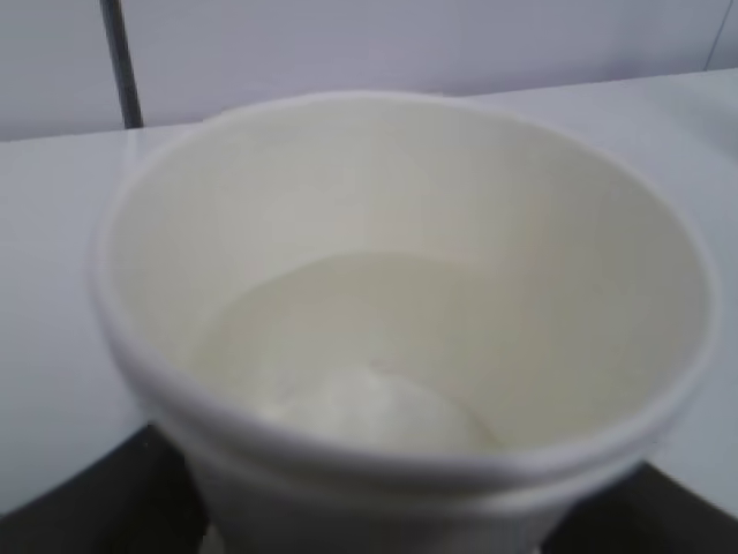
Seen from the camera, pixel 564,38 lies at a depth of 35.3cm.
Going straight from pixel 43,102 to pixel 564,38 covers 29.1cm.
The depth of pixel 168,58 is 26.4cm.
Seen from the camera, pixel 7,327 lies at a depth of 16.0cm.
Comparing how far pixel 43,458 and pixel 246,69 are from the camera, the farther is pixel 246,69.
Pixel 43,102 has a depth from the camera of 25.7cm.
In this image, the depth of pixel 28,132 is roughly 26.2cm.
